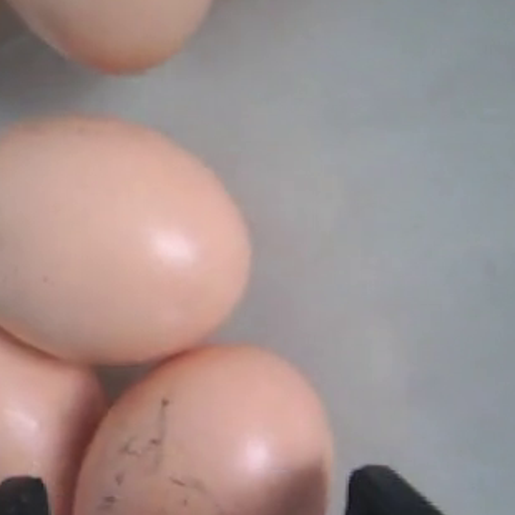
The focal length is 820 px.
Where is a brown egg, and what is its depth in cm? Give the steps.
Position in the image: (200, 504)
Opposite edges: (79, 480), (325, 509)
Size in pixels = √((325 - 79)² + (509 - 480)²) = 248 px
Physical size ≈ 4.1 cm
Depth = focal length · physical size / size in pixels = 820 · 4.1 / 248 = 13.6 cm
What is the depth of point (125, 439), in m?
0.133
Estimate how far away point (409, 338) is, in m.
0.153
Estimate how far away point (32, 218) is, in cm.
13.1
